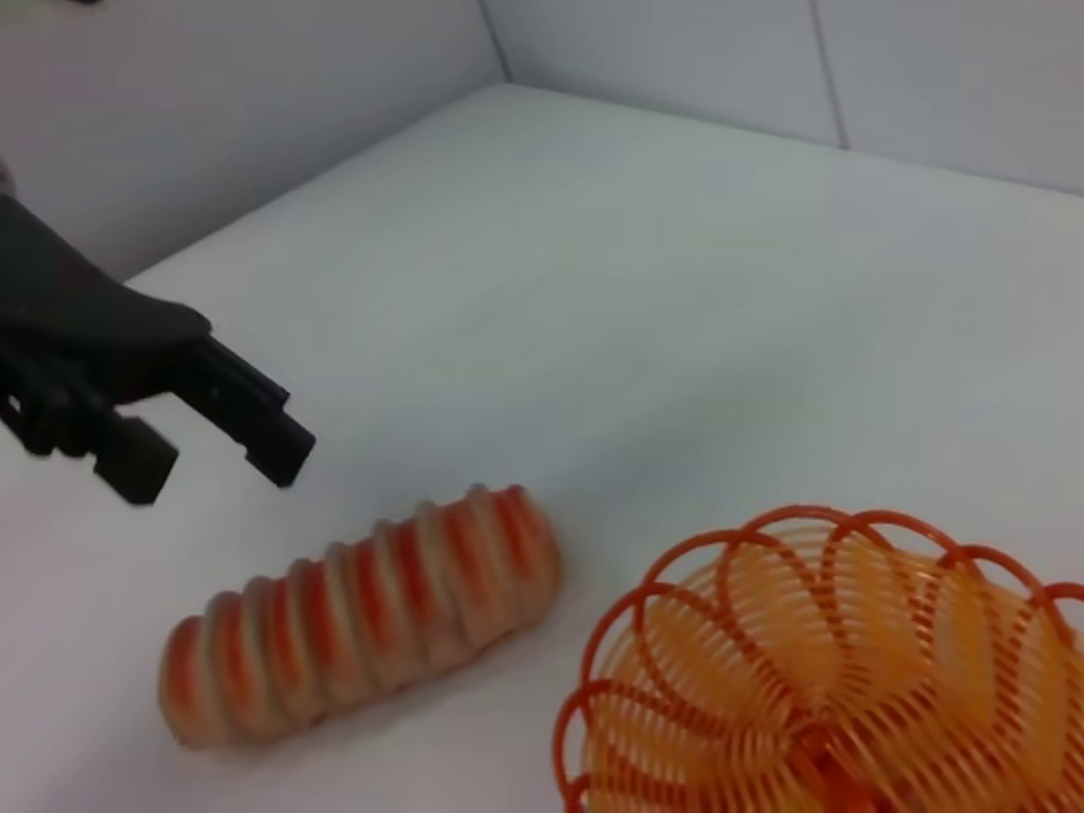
real length of the bread near (360, 611)? Use meters. Format: JSON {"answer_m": 0.141}
For a two-finger grasp, how wide is the bread near (360, 611)? Use meters. Format: JSON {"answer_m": 0.056}
